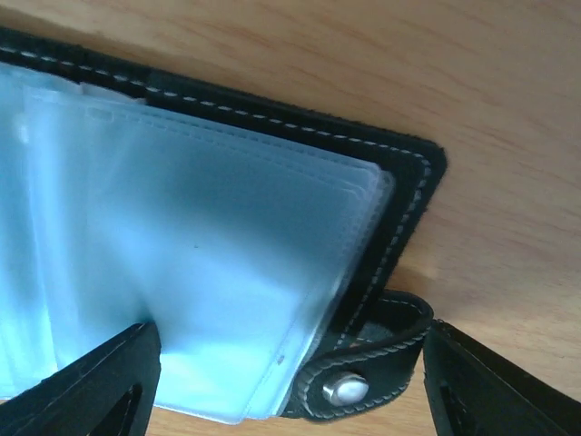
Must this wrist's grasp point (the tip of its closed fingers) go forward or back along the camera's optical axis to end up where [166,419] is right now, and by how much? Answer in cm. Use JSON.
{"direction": "forward", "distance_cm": 3.1}

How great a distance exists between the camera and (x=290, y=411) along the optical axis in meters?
0.12

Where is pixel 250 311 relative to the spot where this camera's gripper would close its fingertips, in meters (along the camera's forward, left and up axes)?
(-0.005, 0.010, 0.010)

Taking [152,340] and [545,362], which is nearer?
[152,340]

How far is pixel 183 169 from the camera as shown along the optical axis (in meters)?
0.07

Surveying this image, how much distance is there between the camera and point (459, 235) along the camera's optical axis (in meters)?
0.08

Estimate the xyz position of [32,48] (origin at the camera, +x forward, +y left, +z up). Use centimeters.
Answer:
(5.9, 4.2, 2.8)

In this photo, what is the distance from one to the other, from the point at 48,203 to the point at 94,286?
0.074ft

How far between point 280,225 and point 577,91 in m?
0.06

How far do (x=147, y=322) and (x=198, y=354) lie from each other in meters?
0.02

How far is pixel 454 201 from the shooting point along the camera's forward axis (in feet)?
0.26

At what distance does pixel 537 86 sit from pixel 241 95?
0.05 metres

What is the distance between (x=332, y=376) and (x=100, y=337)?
0.06 meters

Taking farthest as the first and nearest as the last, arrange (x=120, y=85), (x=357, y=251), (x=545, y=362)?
(x=545, y=362) → (x=357, y=251) → (x=120, y=85)

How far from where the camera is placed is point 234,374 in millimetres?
103

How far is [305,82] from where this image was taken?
0.06m

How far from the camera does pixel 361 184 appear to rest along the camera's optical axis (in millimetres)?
74

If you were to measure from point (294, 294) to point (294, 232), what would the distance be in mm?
18

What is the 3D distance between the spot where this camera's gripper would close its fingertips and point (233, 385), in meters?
0.03

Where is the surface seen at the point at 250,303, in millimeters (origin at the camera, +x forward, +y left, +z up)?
(89, 9, -22)

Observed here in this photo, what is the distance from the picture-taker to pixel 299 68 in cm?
6.2

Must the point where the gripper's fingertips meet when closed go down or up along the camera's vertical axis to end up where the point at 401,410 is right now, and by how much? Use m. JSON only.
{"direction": "down", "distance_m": 0.036}

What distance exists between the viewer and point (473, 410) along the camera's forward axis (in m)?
0.07

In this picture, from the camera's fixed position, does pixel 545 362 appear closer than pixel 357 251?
No

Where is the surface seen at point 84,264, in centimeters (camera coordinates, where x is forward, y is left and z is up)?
(8.1, 4.6, -1.1)

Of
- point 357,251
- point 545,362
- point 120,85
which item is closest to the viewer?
point 120,85
